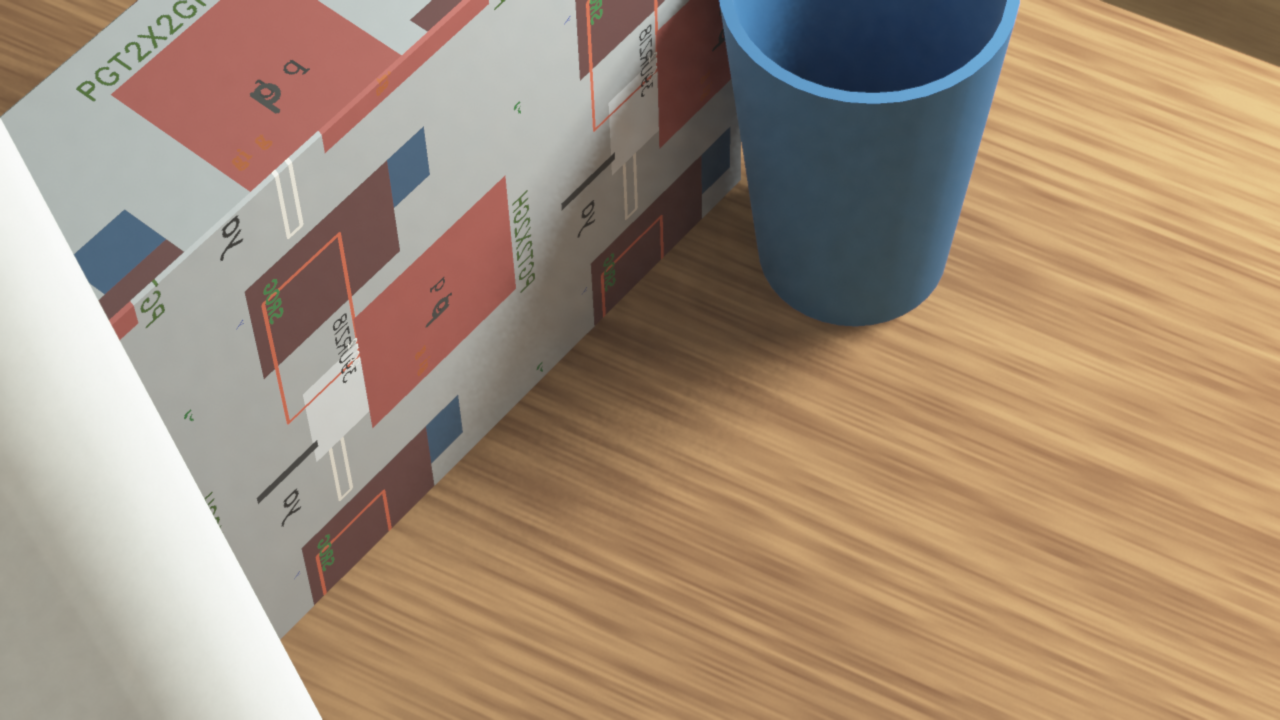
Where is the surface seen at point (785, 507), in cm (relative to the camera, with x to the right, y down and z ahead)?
(3.6, 3.6, 75.9)

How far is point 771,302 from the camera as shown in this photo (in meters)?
0.793

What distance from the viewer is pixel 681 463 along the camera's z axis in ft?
2.514

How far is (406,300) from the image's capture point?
0.696 m

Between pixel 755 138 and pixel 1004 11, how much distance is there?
0.221 ft

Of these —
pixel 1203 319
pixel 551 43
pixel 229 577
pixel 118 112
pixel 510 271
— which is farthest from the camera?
pixel 1203 319

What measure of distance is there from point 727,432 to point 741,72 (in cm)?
10.1

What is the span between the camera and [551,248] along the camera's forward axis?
0.743 m

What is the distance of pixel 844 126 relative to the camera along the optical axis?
2.313 ft

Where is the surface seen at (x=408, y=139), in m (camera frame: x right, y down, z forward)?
(-0.049, -0.047, 0.656)

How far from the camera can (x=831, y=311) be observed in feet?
2.568

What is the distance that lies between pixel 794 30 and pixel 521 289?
0.311ft

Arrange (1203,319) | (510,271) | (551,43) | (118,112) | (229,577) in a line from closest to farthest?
(229,577), (118,112), (551,43), (510,271), (1203,319)

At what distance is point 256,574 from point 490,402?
83 mm

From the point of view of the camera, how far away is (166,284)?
1.998 feet

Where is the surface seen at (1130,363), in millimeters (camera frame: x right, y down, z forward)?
(124, 1, 780)

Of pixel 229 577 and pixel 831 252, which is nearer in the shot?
pixel 229 577

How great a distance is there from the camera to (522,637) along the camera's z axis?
0.740 m

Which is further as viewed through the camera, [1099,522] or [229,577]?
[1099,522]

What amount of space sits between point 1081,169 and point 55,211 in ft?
1.005

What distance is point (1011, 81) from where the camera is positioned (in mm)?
831

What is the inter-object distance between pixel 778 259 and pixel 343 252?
15.1cm

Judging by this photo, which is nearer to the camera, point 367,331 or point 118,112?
point 118,112
